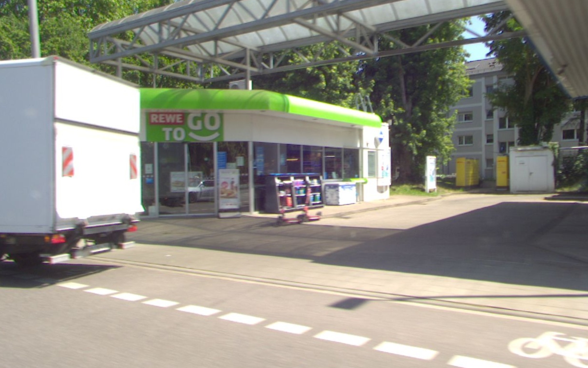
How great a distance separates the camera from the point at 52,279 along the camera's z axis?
792cm

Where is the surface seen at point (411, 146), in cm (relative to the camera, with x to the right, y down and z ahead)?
(712, -217, 2823)

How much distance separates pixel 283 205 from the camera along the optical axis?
16961 millimetres

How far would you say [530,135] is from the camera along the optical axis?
107 feet

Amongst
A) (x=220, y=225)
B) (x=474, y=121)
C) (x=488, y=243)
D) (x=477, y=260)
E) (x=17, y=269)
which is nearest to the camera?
(x=477, y=260)

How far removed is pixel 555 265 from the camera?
743cm

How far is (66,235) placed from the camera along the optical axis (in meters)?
7.78

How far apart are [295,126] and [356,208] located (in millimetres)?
3969

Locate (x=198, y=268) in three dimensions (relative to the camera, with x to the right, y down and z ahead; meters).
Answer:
(-1.71, 1.47, 8.67)

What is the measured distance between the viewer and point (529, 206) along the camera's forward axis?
779 inches

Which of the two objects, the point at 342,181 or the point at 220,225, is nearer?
the point at 220,225

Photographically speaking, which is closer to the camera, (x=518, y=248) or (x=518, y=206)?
(x=518, y=248)

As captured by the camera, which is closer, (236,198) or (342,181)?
(236,198)

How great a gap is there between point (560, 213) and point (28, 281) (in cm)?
1636

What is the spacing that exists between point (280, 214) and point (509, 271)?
32.1ft

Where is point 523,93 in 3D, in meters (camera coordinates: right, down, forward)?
(17.08, -6.51, 34.20)

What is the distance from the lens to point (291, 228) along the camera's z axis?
13.4 meters

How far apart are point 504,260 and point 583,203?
16334 millimetres

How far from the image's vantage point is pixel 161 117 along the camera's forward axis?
1554 centimetres

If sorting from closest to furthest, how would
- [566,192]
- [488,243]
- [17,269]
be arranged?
[17,269], [488,243], [566,192]

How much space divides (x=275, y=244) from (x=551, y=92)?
2814cm

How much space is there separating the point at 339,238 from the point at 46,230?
20.2 ft

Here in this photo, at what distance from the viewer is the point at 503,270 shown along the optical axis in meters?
7.27
